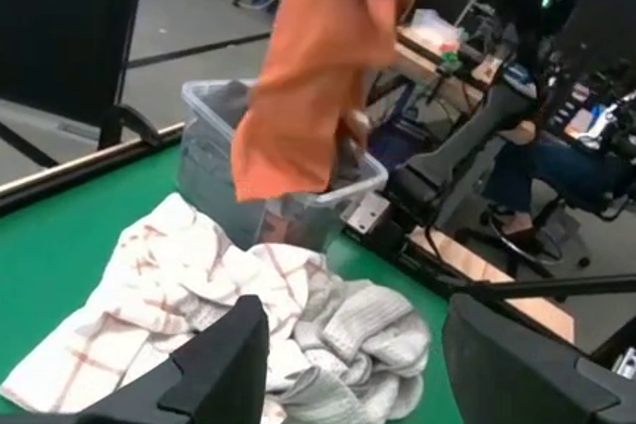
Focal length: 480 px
How far should you strafe to line up with the rust-orange towel located at (316,84)? Use inches. Number only. Count right as positive.

-0.2

Question for the scene: gripper goes 30 in ahead in its facing direction — is the rust-orange towel located at (316,84) still beyond it?

No.

How big a vertical shift, in the gripper's own frame, aims the gripper at the rust-orange towel located at (316,84)? Use inches. Number only. Positive means up.

1.4

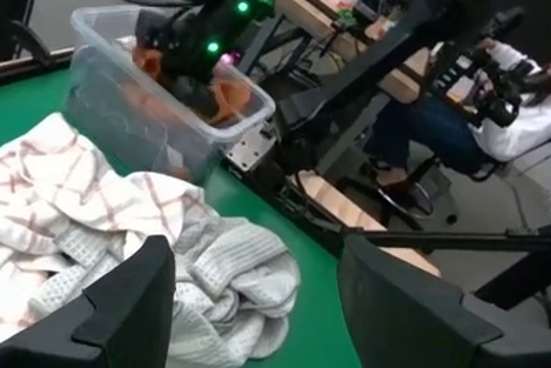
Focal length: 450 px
How far should you strafe to line up with the towel located at (54,219)? Use inches. Number only. Count right as positive.

-6.8

Question for the scene: gripper goes 29 in ahead in its facing direction — is the towel located at (54,219) still beyond it?

No.

